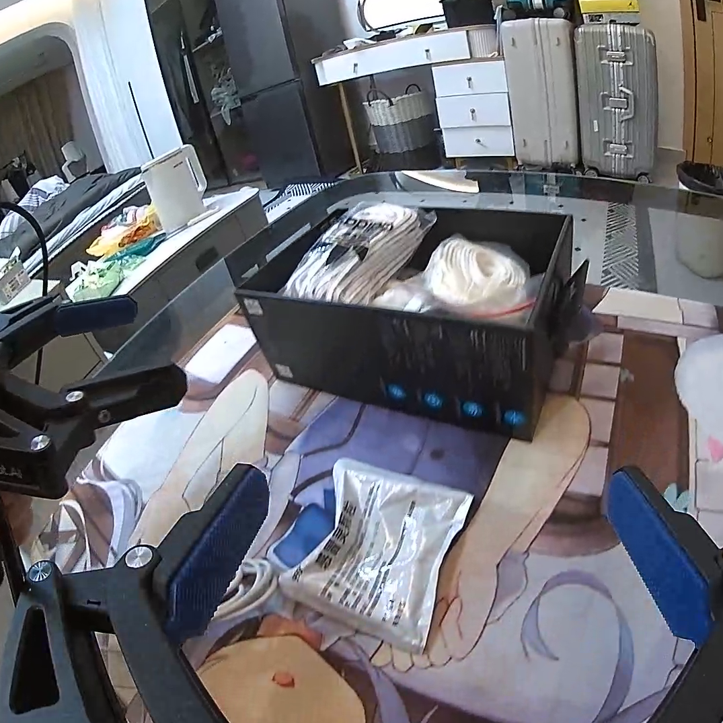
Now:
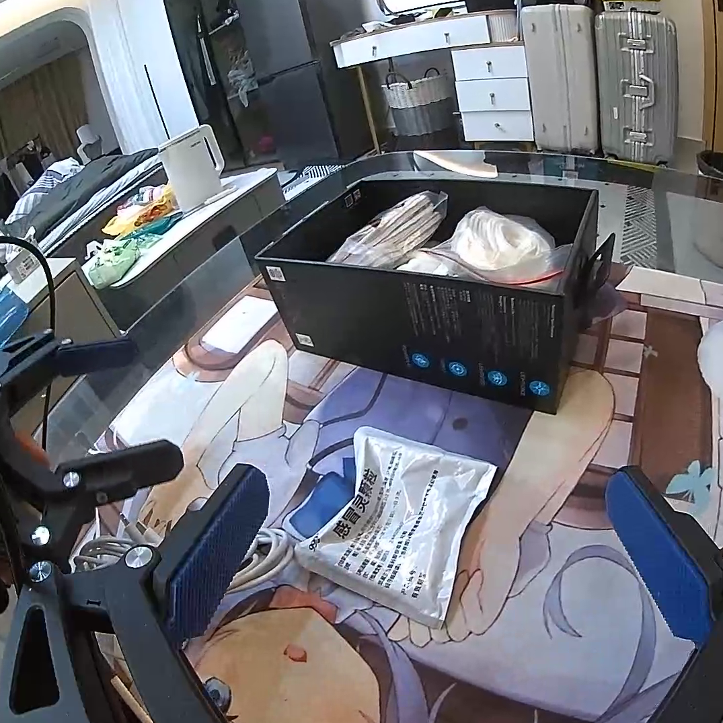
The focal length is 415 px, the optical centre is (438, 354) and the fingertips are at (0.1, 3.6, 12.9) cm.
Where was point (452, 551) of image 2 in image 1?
[431, 580]
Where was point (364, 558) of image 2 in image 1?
[346, 588]
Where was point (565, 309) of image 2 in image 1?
[537, 341]
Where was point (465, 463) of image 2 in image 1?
[442, 493]
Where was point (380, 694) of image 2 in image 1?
[366, 718]
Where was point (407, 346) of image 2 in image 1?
[383, 377]
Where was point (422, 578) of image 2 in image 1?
[402, 606]
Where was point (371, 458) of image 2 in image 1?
[350, 490]
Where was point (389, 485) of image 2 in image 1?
[368, 517]
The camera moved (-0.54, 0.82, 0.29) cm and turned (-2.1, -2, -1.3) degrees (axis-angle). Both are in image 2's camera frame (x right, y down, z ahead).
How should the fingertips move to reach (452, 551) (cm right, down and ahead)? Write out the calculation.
In image 1: (431, 580)
Lens distortion: too large to triangulate
Estimated depth ~ 15.5 cm
Right of the camera ~ 0.6 cm
Down from the camera ~ 8.0 cm
Offset = (right, down, depth) - fingertips = (0.6, 8.0, 15.5) - (0.1, 3.6, 12.9) = (0.5, 4.4, 2.6) cm
Between the fingers? no
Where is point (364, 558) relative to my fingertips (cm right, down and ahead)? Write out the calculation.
In image 1: (346, 588)
Lens distortion: too large to triangulate
Estimated depth ~ 15.2 cm
Right of the camera ~ -3.0 cm
Down from the camera ~ 8.3 cm
Offset = (right, down, depth) - fingertips = (-3.0, 8.3, 15.2) - (0.1, 3.6, 12.9) = (-3.1, 4.7, 2.3) cm
Between the fingers? no
